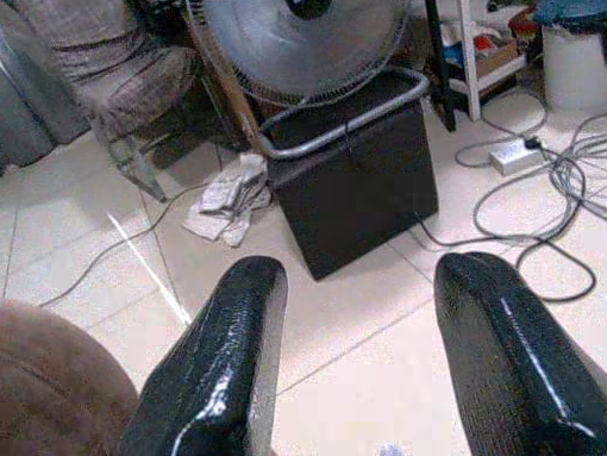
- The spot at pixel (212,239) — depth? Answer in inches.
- 55.6 in
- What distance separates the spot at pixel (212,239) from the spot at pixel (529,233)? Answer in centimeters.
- 84.2 cm
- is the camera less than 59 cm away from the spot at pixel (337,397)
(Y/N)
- N
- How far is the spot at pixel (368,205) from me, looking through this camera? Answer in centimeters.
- 110.0 cm
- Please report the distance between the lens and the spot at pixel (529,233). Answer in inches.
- 41.7 in
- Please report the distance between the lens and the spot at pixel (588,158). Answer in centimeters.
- 116.7 cm
